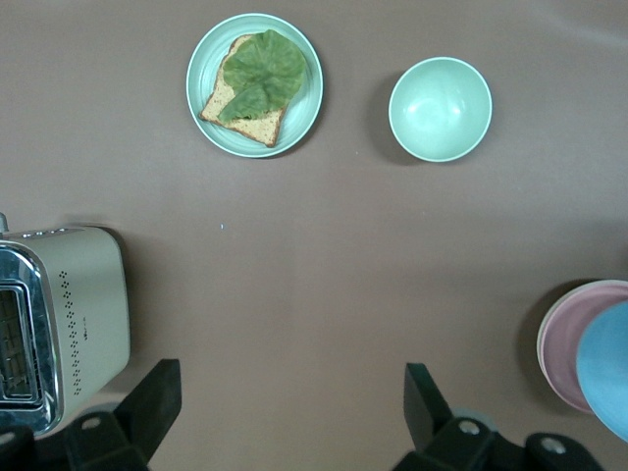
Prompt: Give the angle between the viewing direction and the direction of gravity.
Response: 9 degrees.

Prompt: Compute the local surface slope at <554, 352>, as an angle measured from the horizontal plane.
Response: 3 degrees.

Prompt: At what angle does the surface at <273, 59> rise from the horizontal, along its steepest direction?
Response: 2 degrees.

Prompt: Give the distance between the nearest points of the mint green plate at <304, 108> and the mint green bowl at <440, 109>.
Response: 94mm.

